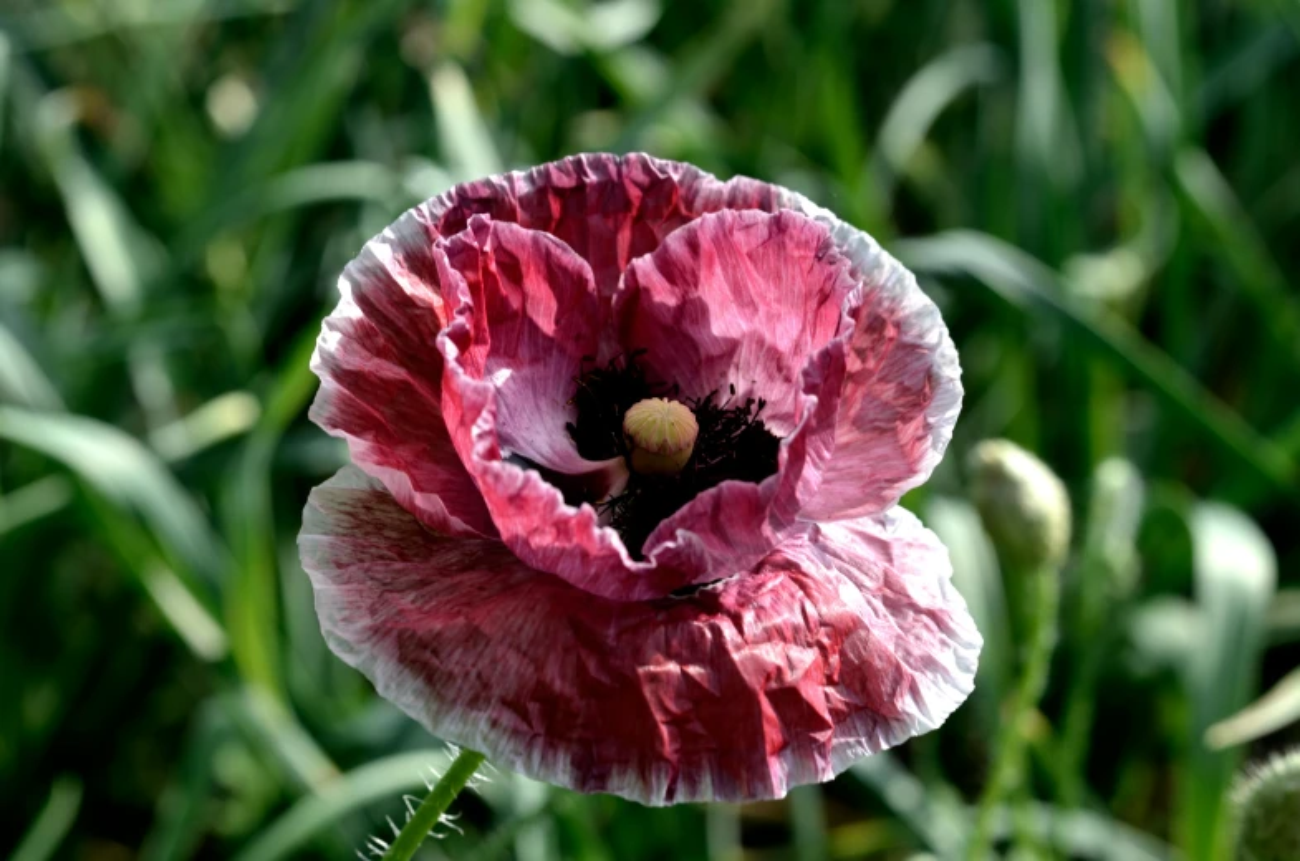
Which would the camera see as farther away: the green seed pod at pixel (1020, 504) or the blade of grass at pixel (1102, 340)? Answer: The blade of grass.
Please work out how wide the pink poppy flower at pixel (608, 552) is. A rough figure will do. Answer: Approximately 7 centimeters.
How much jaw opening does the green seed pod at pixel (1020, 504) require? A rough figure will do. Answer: Approximately 1 centimeter.
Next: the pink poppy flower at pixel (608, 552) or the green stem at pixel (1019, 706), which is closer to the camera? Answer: The pink poppy flower.
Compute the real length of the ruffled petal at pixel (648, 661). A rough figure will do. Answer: Approximately 6 centimeters.
